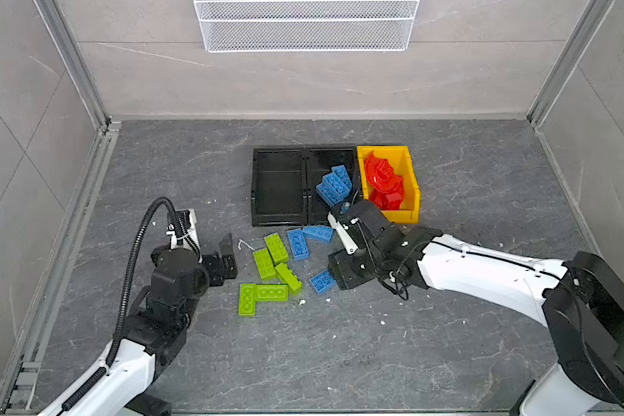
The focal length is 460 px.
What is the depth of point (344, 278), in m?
0.791
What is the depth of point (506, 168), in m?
1.134
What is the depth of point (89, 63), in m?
1.137
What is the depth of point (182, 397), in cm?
80.2
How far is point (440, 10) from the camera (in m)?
1.028
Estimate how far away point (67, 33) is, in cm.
104.2
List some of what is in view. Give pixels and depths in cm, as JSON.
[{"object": "green lego brick", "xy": [267, 270], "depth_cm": 93.5}, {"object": "blue lego brick", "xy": [340, 172], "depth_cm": 108.5}, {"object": "green lego brick", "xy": [247, 293], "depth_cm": 92.0}, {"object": "green lego brick", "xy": [277, 250], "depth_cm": 95.9}, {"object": "green lego brick lower horizontal", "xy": [262, 293], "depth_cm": 91.4}]
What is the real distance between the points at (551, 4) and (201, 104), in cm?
87.7
